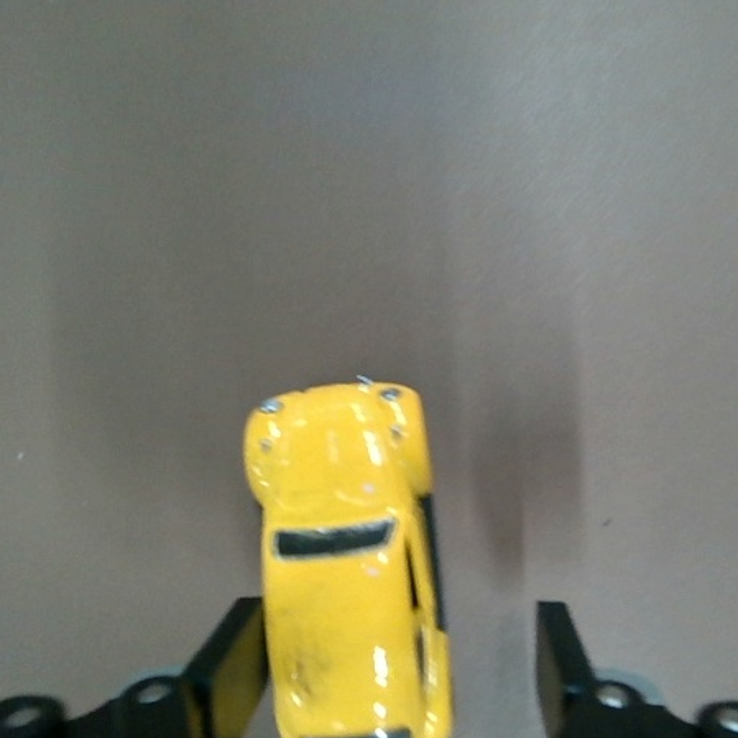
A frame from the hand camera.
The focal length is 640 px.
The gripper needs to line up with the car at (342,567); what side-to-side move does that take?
Around 11 millimeters to the left.
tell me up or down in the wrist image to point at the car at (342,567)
Move up in the image.
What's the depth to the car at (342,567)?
129 millimeters or so.
